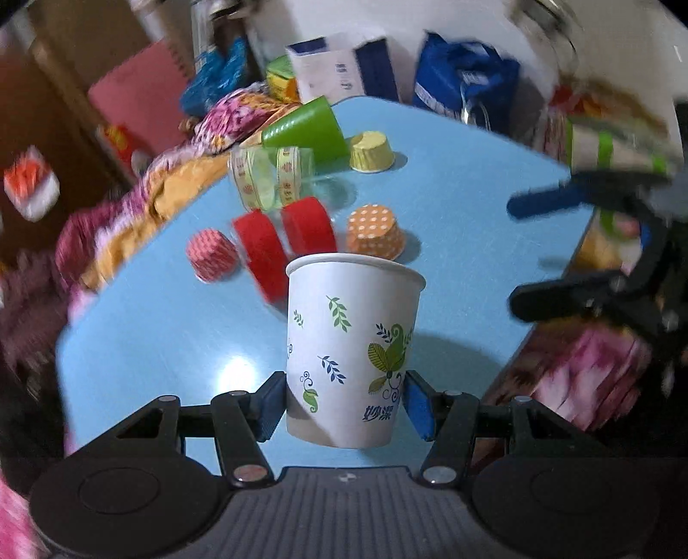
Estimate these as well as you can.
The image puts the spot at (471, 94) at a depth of 48 cm.
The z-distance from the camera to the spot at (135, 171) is 176 cm.
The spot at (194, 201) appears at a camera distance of 36 cm.
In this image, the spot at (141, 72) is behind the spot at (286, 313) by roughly 126 cm.
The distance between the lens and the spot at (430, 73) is 54 cm.
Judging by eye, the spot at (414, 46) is 62 cm from the camera.
